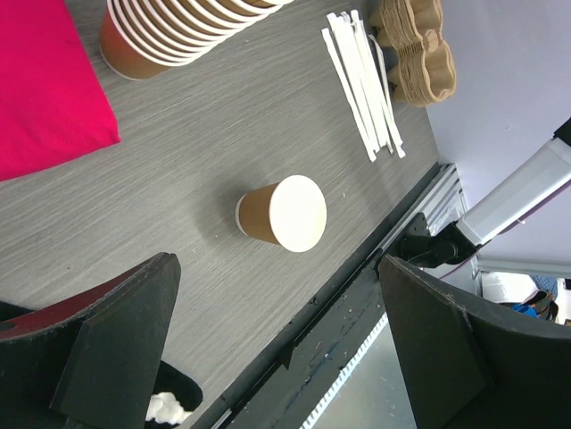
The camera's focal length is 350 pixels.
Prompt: What lateral offset do the fingertips have to make up to be aligned with the pale round at (298, 209)? Report lengths in inches.
Response: right 0.7 inches

Prompt: In the direction the fingers point, how far is the pale round at (298, 209) ahead of the jaws? Report lengths in inches.
Response: 7.2 inches

